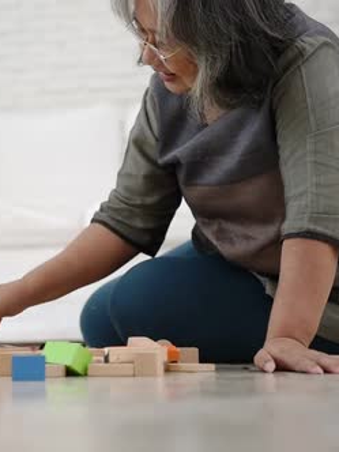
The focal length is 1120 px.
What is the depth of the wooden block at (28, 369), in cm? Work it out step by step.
Edges: (11, 367), (45, 367)
Real span ≈ 4.9 cm
Span in pixels = 45 - 11 = 34 px
Depth = focal length · real span / span in pixels = 1120 · 4.9 / 34 = 161.4 cm
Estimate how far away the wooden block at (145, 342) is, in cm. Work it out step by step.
Edges: (126, 344), (160, 345)
Real span ≈ 5.3 cm
Span in pixels = √((160 - 126)² + (345 - 344)²) = 34 px
Depth = focal length · real span / span in pixels = 1120 · 5.3 / 34 = 174.6 cm
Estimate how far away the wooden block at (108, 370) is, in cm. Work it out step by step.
Edges: (87, 369), (134, 369)
Real span ≈ 6.8 cm
Span in pixels = 134 - 87 = 47 px
Depth = focal length · real span / span in pixels = 1120 · 6.8 / 47 = 162.0 cm
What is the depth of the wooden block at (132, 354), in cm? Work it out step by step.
Edges: (107, 354), (165, 355)
Real span ≈ 8.7 cm
Span in pixels = √((165 - 107)² + (355 - 354)²) = 58 px
Depth = focal length · real span / span in pixels = 1120 · 8.7 / 58 = 168.0 cm
